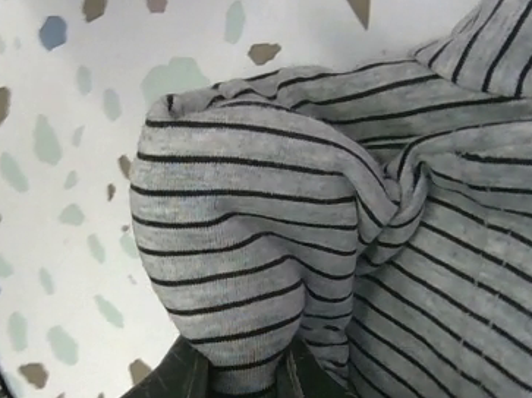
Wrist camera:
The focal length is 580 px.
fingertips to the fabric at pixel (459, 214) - 6.1 cm
